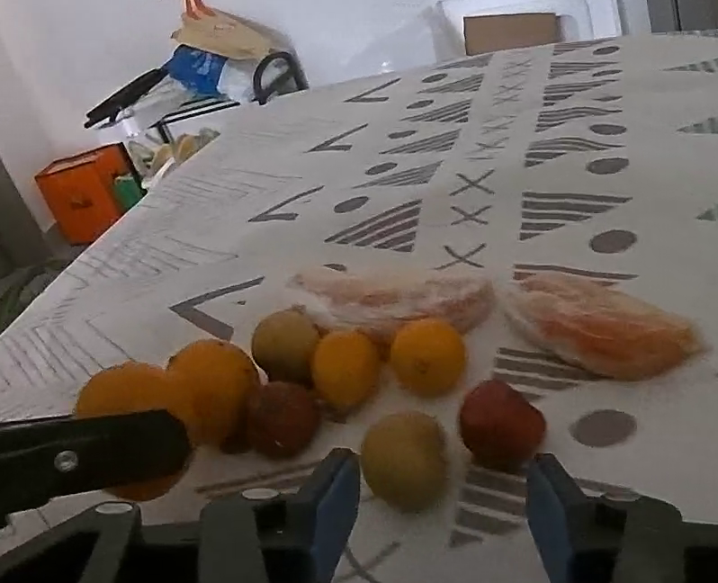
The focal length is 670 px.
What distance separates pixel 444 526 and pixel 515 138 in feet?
0.746

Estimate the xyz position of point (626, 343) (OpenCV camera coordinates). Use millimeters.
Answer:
(79, 15, 187)

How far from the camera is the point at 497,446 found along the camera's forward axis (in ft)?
0.585

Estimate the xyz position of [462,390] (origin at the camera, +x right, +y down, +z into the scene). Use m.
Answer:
(0.033, 0.033, 0.217)

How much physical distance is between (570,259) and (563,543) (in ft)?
0.579

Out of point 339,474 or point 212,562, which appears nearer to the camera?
point 212,562

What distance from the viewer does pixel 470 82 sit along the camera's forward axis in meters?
0.445

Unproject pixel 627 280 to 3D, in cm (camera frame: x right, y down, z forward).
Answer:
(9.7, -0.4, 22.9)

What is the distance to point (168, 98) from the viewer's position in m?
1.888

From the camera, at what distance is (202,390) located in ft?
0.728

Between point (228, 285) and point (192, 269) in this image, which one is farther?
point (192, 269)

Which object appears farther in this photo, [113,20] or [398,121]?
[113,20]

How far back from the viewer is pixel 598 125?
1.068 ft

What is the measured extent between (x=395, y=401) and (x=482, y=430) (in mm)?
49

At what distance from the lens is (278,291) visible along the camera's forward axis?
0.989 feet

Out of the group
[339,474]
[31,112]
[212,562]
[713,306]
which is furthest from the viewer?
[31,112]

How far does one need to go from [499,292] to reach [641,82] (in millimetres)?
196

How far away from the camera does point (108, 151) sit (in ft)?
7.316

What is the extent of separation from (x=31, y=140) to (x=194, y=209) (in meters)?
2.489

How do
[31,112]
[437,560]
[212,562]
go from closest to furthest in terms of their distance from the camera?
1. [212,562]
2. [437,560]
3. [31,112]

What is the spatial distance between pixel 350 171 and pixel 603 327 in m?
0.223

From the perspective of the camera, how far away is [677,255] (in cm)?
22.9

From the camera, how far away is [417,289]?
240 millimetres
